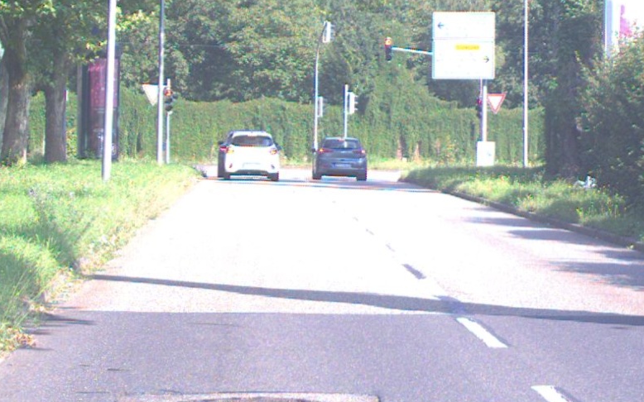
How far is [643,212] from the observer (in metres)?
48.3

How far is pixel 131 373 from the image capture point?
1789 centimetres

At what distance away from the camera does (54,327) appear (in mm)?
21730

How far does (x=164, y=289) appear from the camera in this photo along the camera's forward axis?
26.5 meters

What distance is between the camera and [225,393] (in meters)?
16.5

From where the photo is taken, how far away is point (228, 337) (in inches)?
816

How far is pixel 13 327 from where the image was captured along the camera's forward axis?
1940cm

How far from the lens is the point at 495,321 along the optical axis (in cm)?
2288

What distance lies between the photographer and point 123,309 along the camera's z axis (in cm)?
2379
